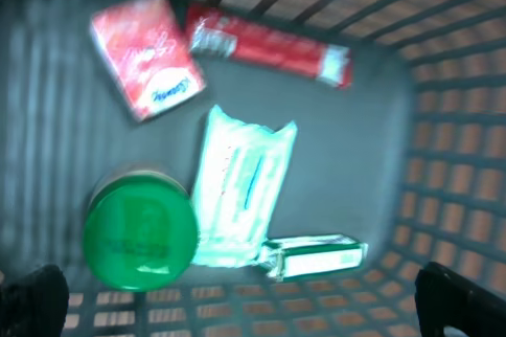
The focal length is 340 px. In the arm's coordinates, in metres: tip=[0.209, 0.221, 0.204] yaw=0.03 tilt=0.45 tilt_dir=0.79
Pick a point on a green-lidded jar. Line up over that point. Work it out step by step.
Green-lidded jar: pixel (141, 225)
Where the gripper would land: (180, 194)
Offset right in the picture: about -0.021 m
Offset up in the picture: about -0.015 m
Picture right, in the arm's axes = (cos(yaw), sin(yaw)) = (cos(0.03), sin(0.03)) = (1.000, 0.030)
Picture up, in the arm's axes = (-sin(yaw), cos(yaw)) = (-0.030, 1.000)
Move = offset right * picture right + offset up * picture up = -0.021 * (1.000, 0.030) + (-0.015) * (-0.030, 1.000) = (-0.021, -0.016) m
Goal = tip + move = (0.209, 0.221) + (-0.021, -0.016) = (0.188, 0.205) m
Distance to move = sqrt((-0.021)^2 + (-0.016)^2) = 0.026 m
Lined up already (within 0.02 m)? 0.026 >= 0.02, so no
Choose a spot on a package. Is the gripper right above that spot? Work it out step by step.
Package: pixel (246, 155)
Where the gripper would land: (180, 194)
Offset right in the picture: about 0.060 m
Offset up in the picture: about 0.014 m
Picture right, in the arm's axes = (cos(yaw), sin(yaw)) = (cos(0.03), sin(0.03)) = (1.000, 0.030)
Picture up, in the arm's axes = (-sin(yaw), cos(yaw)) = (-0.030, 1.000)
Move = offset right * picture right + offset up * picture up = 0.060 * (1.000, 0.030) + 0.014 * (-0.030, 1.000) = (0.060, 0.016) m
Goal = tip + move = (0.209, 0.221) + (0.060, 0.016) = (0.269, 0.237) m
Distance to move = sqrt(0.060^2 + 0.016^2) = 0.062 m
Lined up (within 0.02 m)? 0.062 >= 0.02, so no
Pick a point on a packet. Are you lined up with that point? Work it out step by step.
Packet: pixel (223, 36)
Where the gripper would land: (180, 194)
Offset right in the picture: about 0.046 m
Offset up in the picture: about 0.106 m
Picture right, in the arm's axes = (cos(yaw), sin(yaw)) = (cos(0.03), sin(0.03)) = (1.000, 0.030)
Picture up, in the arm's axes = (-sin(yaw), cos(yaw)) = (-0.030, 1.000)
Move = offset right * picture right + offset up * picture up = 0.046 * (1.000, 0.030) + 0.106 * (-0.030, 1.000) = (0.043, 0.107) m
Goal = tip + move = (0.209, 0.221) + (0.043, 0.107) = (0.252, 0.328) m
Distance to move = sqrt(0.043^2 + 0.107^2) = 0.115 m
Lined up (within 0.02 m)? 0.115 >= 0.02, so no
